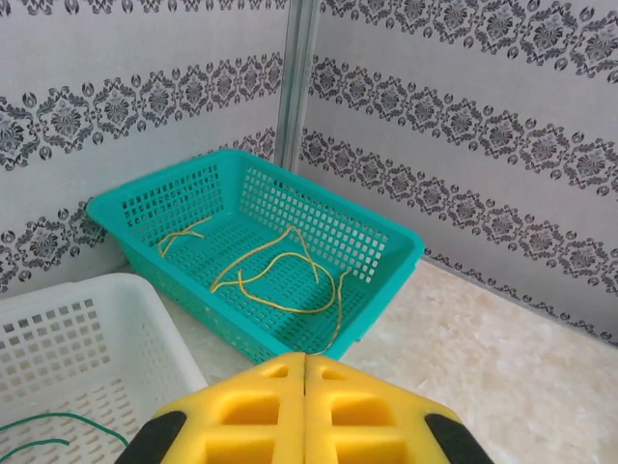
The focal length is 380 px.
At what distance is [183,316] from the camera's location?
46.5 centimetres

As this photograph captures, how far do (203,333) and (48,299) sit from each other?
169mm

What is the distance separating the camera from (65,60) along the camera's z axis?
0.371 metres

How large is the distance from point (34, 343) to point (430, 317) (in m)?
0.457

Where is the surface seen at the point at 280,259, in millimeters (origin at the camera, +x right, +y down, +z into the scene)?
(-33, 36, 569)

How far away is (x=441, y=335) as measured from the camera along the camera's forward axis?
498 mm

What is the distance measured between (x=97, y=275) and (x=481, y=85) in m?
0.596

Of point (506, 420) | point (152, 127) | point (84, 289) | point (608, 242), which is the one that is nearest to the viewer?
point (84, 289)

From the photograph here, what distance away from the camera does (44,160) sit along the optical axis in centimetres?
39.6

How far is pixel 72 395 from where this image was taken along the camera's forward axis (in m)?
0.364

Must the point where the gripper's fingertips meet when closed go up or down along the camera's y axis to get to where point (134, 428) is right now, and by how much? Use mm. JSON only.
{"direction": "down", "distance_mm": 145}

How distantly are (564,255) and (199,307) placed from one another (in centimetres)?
53.6

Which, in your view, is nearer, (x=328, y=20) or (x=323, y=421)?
(x=323, y=421)

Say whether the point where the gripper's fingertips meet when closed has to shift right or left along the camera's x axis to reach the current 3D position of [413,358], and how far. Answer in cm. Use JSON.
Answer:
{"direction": "right", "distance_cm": 13.5}

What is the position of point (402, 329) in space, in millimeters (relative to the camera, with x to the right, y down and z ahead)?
(131, 123, 499)

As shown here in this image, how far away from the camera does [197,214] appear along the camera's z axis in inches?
23.27

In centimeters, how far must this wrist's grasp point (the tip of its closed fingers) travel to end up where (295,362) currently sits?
1.1

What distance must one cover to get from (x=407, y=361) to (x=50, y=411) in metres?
0.378

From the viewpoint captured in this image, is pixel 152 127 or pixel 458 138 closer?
pixel 152 127

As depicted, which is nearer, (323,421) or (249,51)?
(323,421)

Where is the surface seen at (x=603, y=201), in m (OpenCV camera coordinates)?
(0.411, -0.046, 0.513)

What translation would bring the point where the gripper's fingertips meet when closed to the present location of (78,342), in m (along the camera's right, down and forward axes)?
(-0.216, 0.069, 0.268)

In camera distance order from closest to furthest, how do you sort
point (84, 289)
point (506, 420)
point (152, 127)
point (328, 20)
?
point (84, 289) < point (506, 420) < point (152, 127) < point (328, 20)

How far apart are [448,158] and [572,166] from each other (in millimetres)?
166

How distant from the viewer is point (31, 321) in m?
0.330

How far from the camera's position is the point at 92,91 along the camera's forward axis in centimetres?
40.7

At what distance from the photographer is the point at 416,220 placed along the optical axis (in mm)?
685
